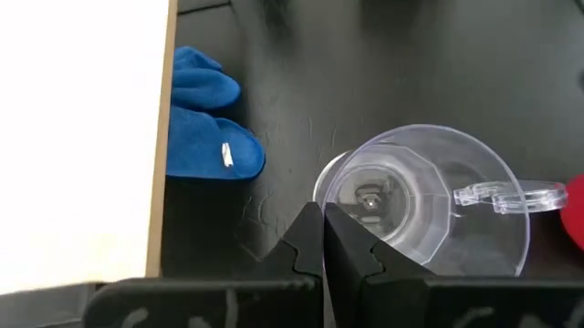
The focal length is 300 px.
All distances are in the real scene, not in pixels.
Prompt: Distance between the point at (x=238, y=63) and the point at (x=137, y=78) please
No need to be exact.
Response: About 21 cm apart.

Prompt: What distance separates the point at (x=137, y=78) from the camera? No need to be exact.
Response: Estimated at 18 cm.

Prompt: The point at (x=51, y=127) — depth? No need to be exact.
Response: I'd say 17 cm.

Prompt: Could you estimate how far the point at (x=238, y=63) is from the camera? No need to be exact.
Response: Estimated at 37 cm.

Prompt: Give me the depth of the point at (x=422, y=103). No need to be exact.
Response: Around 32 cm.

